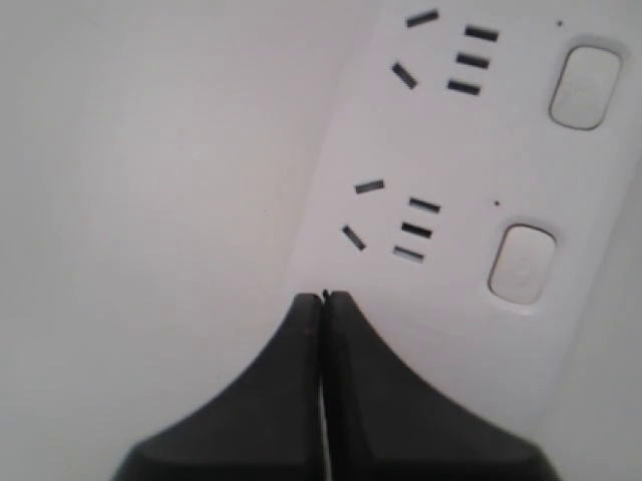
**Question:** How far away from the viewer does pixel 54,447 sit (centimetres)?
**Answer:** 21.0 centimetres

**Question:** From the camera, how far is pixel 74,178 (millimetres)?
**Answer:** 200 millimetres

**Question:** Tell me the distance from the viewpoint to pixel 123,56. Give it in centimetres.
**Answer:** 19.1 centimetres

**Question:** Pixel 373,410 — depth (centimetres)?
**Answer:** 6.8 centimetres

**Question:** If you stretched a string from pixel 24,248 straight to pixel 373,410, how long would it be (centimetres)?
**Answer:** 19.2 centimetres

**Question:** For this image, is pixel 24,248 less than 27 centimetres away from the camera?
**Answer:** yes

